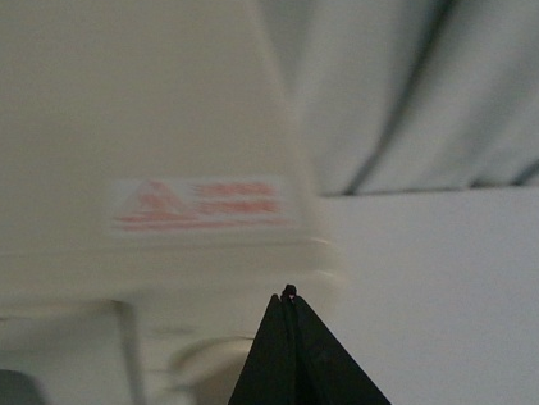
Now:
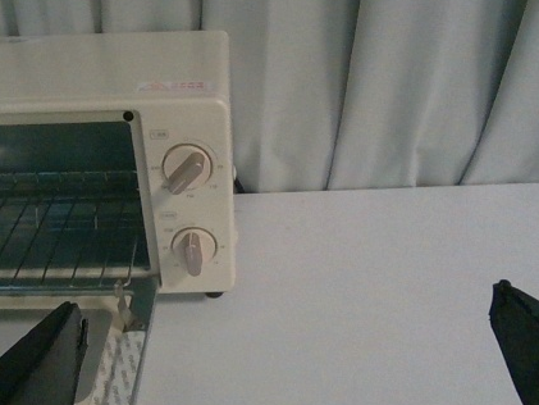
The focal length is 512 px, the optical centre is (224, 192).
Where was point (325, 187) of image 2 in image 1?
[351, 191]
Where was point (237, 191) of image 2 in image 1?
hidden
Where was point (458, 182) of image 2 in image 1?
[521, 181]
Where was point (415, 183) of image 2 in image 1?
[466, 185]
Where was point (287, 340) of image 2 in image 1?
out of view
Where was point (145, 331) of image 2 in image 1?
out of view
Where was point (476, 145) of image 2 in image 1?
out of view
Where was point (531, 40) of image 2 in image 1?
out of view
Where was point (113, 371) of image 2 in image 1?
out of view
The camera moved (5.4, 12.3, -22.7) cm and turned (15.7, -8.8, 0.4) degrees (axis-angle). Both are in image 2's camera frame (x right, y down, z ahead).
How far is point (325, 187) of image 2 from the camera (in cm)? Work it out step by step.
Match in image 1: (351, 191)
Lens distortion: small
Without the rotation = (351, 191) rotated by (-15.7, 8.8, -0.4) degrees = (446, 338)
Parallax in y = 338 - 187 = 151 px
Pixels from centre = 338 - 192 = 146 px
Depth = (focal length · move down - pixels from centre · move ahead) / parallax = (512 · 12.3 - 146 · (-22.7)) / 151 = (6297.6 - (-3314.2)) / 151 = 9611.8 / 151 = 63.7 cm
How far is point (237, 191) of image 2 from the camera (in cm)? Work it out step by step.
Match in image 1: hidden, so can't triangulate
Estimated depth ≈ 63.5 cm
